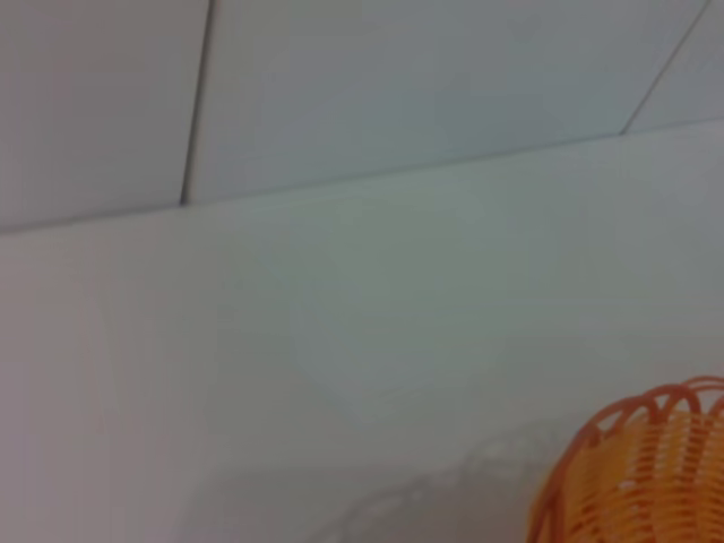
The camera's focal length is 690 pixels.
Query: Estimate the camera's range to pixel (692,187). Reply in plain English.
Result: In camera coordinates, pixel (692,187) has a depth of 0.568 metres.
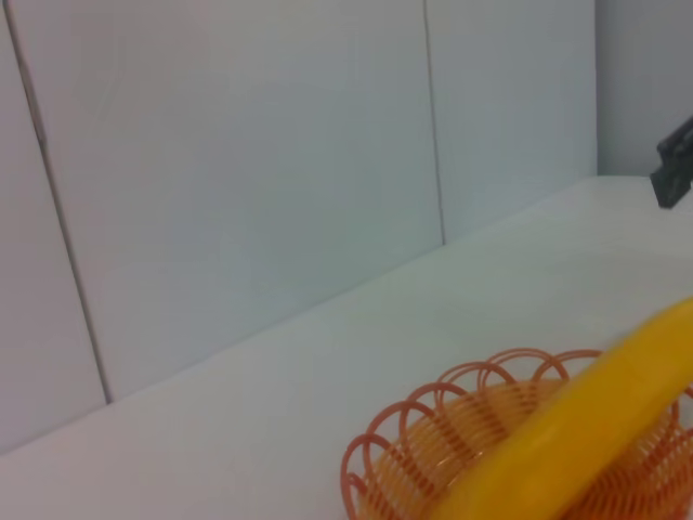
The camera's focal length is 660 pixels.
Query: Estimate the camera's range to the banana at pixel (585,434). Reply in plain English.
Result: In camera coordinates, the banana at pixel (585,434) has a depth of 0.274 metres.
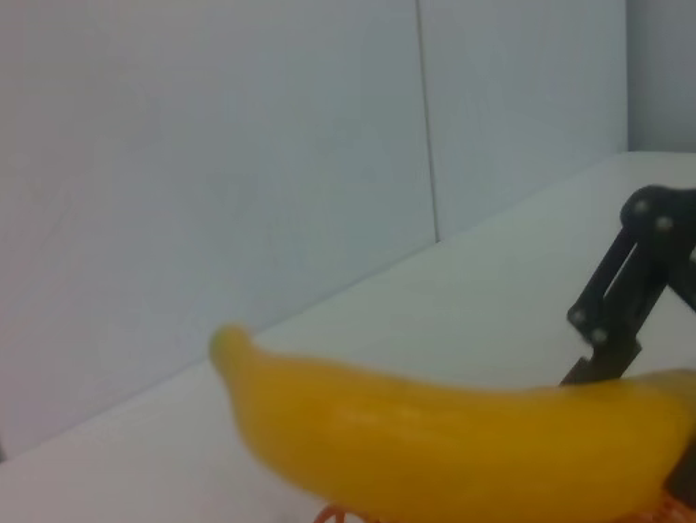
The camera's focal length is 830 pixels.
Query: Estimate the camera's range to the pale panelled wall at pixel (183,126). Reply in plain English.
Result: In camera coordinates, the pale panelled wall at pixel (183,126) has a depth of 0.492 metres.
